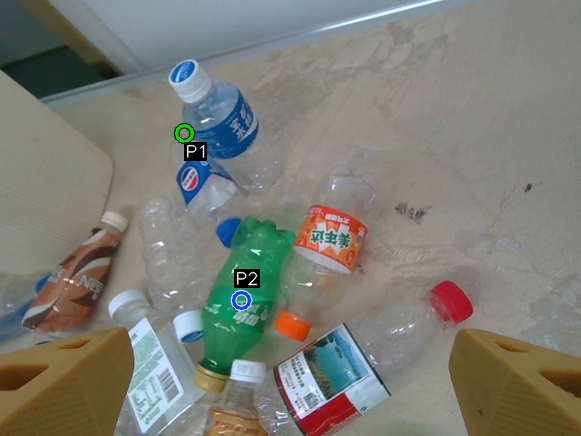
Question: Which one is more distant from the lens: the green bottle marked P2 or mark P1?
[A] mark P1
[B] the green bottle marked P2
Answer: [A] mark P1

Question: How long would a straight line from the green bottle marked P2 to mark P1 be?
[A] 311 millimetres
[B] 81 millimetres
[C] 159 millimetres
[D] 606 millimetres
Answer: [A] 311 millimetres

